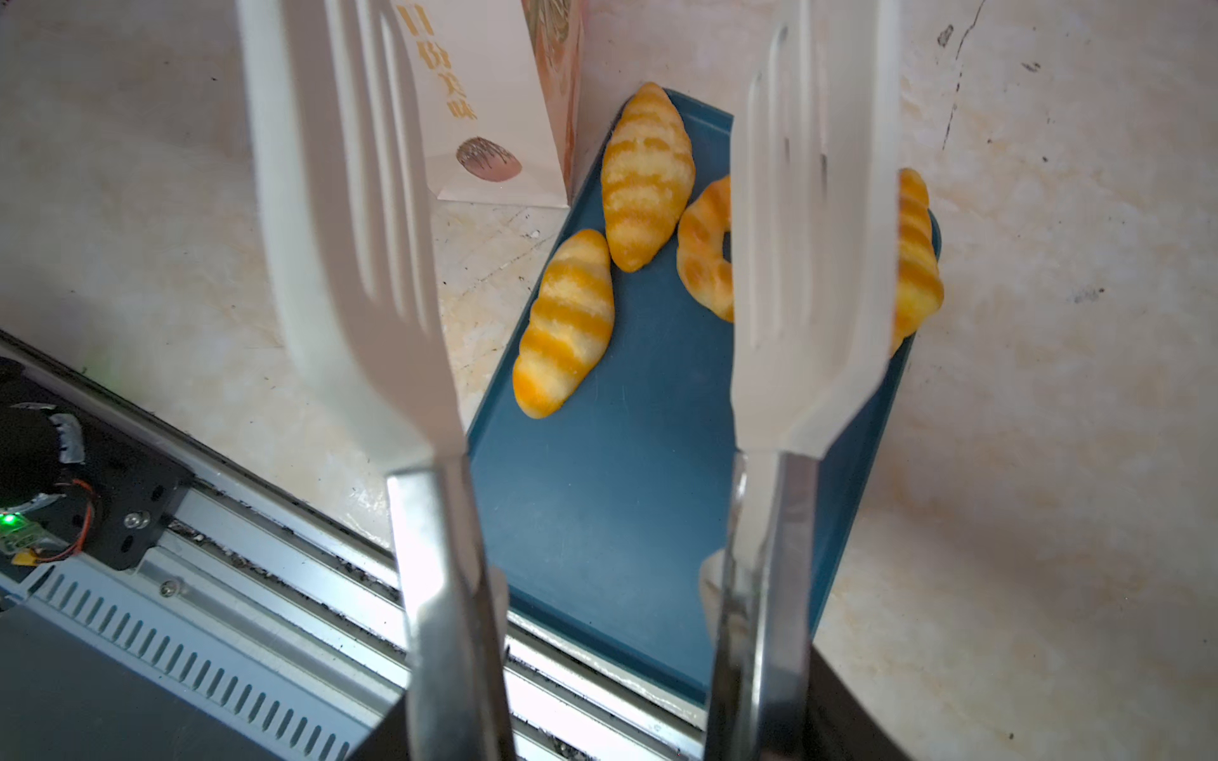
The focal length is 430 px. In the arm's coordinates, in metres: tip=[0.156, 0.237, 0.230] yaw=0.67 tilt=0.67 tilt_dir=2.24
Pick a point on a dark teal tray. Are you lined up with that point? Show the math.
Dark teal tray: pixel (602, 484)
Spot straight below the gripper: (613, 511)
Gap right in the picture ~ -0.008 m
Gap up in the picture ~ 0.017 m
Picture right, in the arm's axes = (cos(yaw), sin(yaw)) = (cos(0.67), sin(0.67)) = (0.784, 0.621)
Picture up, in the arm's axes = (-sin(yaw), cos(yaw)) = (-0.621, 0.784)
Move = gap right * picture right + gap up * picture up = -0.008 * (0.784, 0.621) + 0.017 * (-0.621, 0.784) = (-0.017, 0.008) m
Goal = tip + move = (0.156, 0.237) + (-0.017, 0.008) = (0.139, 0.245) m
Length of the move = sqrt((-0.017)**2 + 0.008**2) = 0.019 m
Lined up (within 0.02 m)? 0.019 < 0.02, so yes
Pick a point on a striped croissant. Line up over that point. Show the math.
Striped croissant: pixel (649, 151)
Spot straight below the gripper: (613, 511)
Gap right in the picture ~ 0.025 m
Gap up in the picture ~ 0.225 m
Picture right, in the arm's axes = (cos(yaw), sin(yaw)) = (cos(0.67), sin(0.67)) = (0.784, 0.621)
Picture up, in the arm's axes = (-sin(yaw), cos(yaw)) = (-0.621, 0.784)
Move = gap right * picture right + gap up * picture up = 0.025 * (0.784, 0.621) + 0.225 * (-0.621, 0.784) = (-0.120, 0.192) m
Goal = tip + move = (0.156, 0.237) + (-0.120, 0.192) = (0.036, 0.429) m
Length of the move = sqrt((-0.120)**2 + 0.192**2) = 0.226 m
Lined up to begin with (within 0.02 m)? 0.226 >= 0.02, so no
